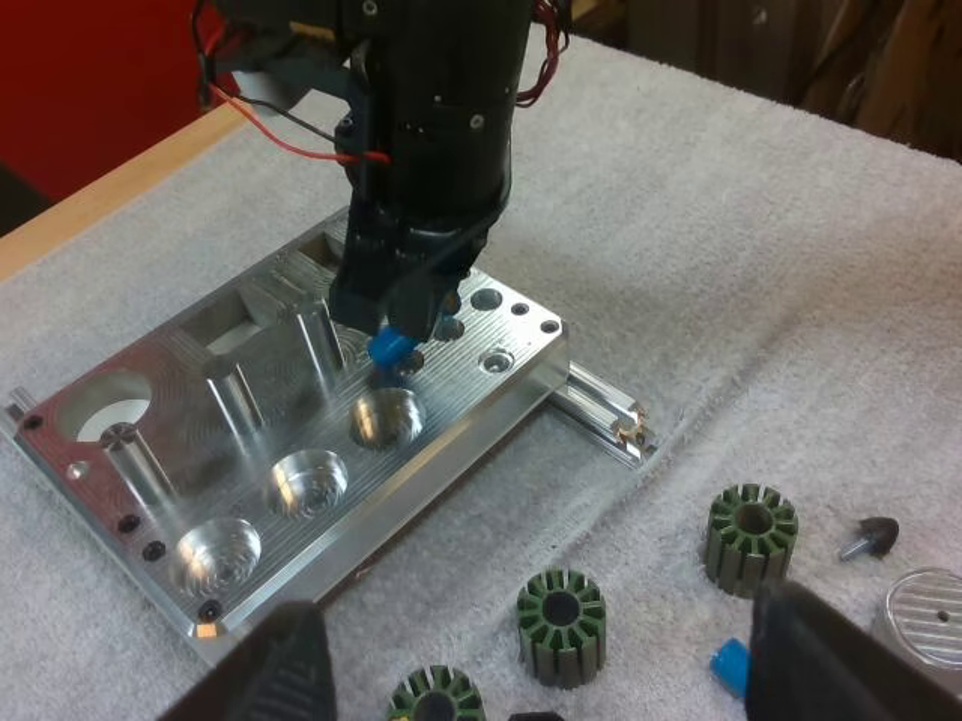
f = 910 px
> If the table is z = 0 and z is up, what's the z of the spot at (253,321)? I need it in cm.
Its height is 4.2 cm.
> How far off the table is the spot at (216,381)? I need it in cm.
It's 9.0 cm up.
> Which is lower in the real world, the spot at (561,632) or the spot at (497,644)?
The spot at (497,644) is lower.
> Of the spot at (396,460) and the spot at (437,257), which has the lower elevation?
The spot at (396,460) is lower.
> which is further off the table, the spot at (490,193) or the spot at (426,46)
The spot at (426,46) is higher.
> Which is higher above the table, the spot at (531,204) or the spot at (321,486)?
It's the spot at (321,486).
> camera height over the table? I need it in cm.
The camera is at 39.5 cm.
